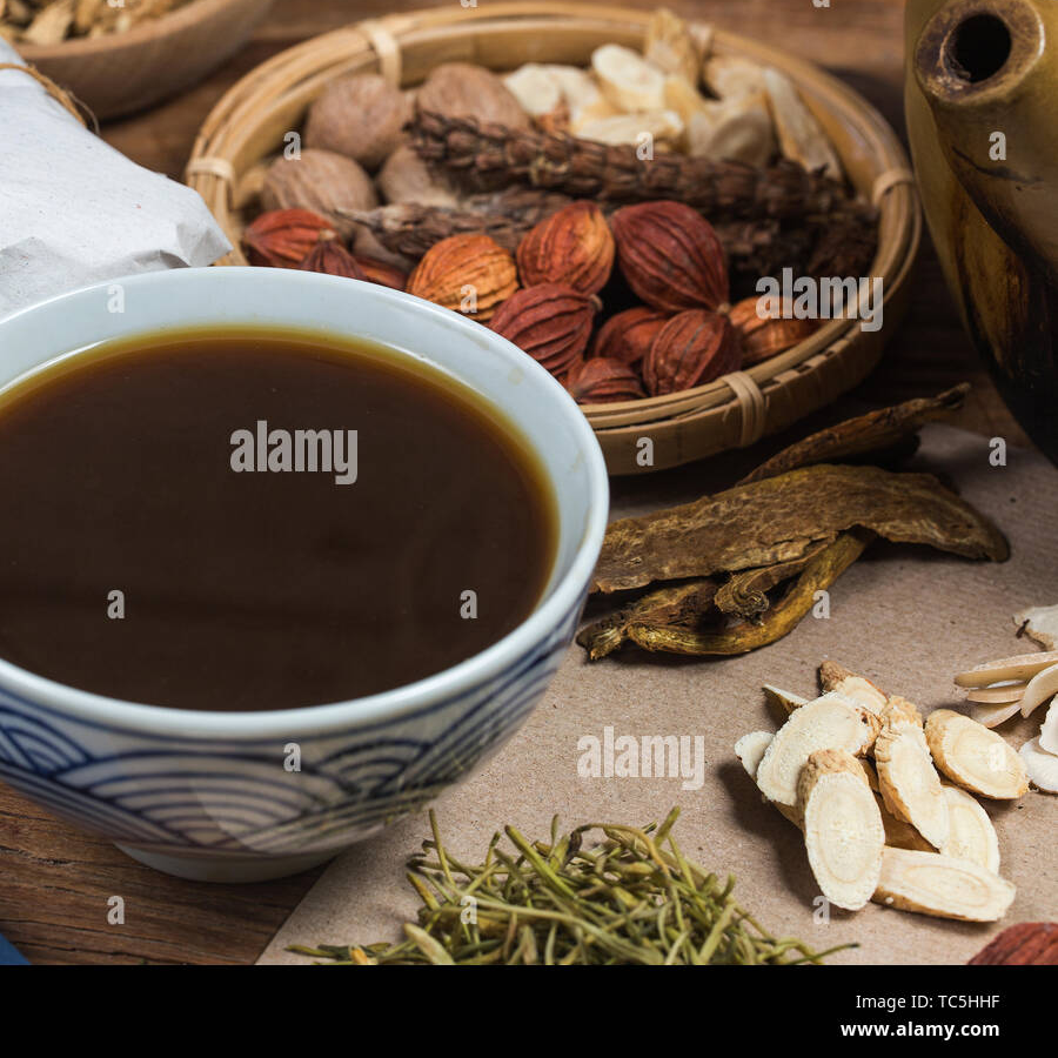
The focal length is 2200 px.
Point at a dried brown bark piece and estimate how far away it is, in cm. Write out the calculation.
Pixel: (791, 526)
Opposite edges: (601, 550), (968, 504)
Size in pixels = sqrt((968 - 601)^2 + (550 - 504)^2) = 370 px
True size: about 7.0 cm
Distance from the camera = focal length * true size / size in pixels = 2200 * 7.0 / 370 = 41.6 cm
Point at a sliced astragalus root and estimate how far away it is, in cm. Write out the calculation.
Pixel: (842, 829)
Opposite edges: (828, 750), (855, 908)
Size in pixels = sqrt((855 - 828)^2 + (908 - 750)^2) = 160 px
True size: about 2.6 cm
Distance from the camera = focal length * true size / size in pixels = 2200 * 2.6 / 160 = 35.8 cm
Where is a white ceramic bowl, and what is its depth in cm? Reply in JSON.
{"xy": [230, 757], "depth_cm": 31.0}
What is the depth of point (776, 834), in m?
0.372
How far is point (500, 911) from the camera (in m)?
0.349
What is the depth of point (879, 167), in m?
0.500
